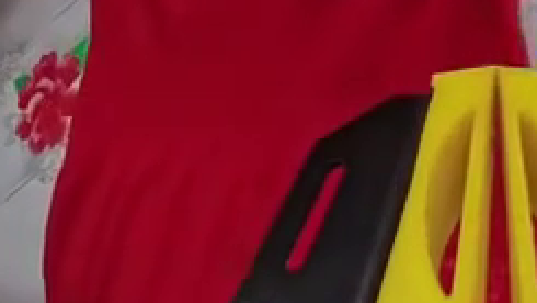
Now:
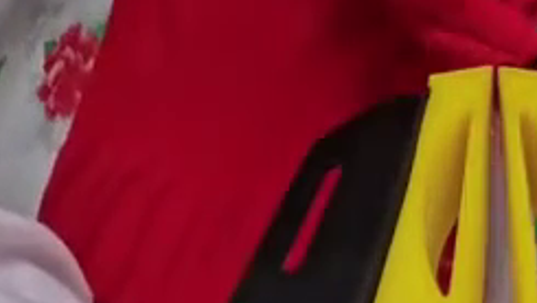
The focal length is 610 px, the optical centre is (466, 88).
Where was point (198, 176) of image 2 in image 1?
[227, 152]
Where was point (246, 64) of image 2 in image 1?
[259, 31]
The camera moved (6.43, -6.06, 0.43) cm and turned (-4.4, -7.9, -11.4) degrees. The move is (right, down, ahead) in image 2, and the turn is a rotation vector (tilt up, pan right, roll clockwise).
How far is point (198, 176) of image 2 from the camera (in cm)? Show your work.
In image 1: (227, 152)
Lens distortion: too large to triangulate
Depth by eye ≈ 31.9 cm
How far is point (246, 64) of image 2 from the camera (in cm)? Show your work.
In image 1: (259, 31)
Lens distortion: too large to triangulate
Depth by eye ≈ 32.6 cm
